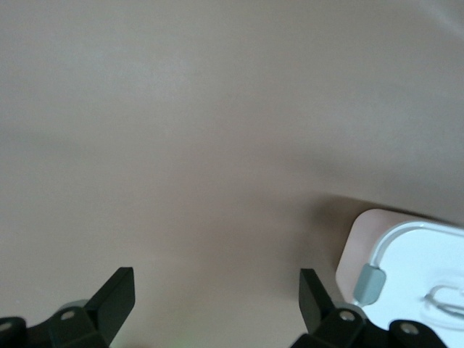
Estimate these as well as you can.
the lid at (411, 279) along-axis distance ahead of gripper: 11 in
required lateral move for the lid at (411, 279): right
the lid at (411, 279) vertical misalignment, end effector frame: down: 5 in
